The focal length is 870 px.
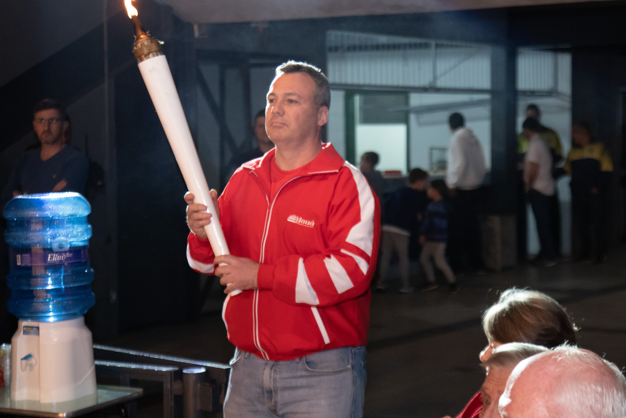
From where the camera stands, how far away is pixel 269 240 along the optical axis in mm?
2418

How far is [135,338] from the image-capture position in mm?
6925

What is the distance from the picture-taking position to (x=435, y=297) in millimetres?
8704

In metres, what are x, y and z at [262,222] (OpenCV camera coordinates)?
(-0.14, 0.04, 2.45)

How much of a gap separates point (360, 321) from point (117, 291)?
488 cm

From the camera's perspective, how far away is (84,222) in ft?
12.3

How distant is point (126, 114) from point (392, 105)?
5.41 m

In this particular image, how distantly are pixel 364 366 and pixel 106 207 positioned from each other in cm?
416

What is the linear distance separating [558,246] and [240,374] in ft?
30.6

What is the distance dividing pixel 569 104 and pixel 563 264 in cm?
272

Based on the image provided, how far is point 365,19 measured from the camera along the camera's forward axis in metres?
9.57

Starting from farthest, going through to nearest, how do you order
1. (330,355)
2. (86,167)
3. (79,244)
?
1. (86,167)
2. (79,244)
3. (330,355)

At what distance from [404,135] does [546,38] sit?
231cm

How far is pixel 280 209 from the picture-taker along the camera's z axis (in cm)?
241

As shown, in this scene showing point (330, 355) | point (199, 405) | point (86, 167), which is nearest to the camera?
point (330, 355)

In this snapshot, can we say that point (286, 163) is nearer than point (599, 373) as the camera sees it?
No

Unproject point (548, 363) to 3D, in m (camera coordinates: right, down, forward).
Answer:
(0.40, 0.26, 1.47)

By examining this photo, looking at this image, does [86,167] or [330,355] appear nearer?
[330,355]

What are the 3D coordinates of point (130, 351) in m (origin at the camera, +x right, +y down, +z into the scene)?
(-0.78, 0.61, 3.76)

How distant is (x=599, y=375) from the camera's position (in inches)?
56.9

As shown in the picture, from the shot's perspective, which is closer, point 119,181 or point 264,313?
point 264,313

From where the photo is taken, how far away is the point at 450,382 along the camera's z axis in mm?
5514

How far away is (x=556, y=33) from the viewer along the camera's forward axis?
427 inches
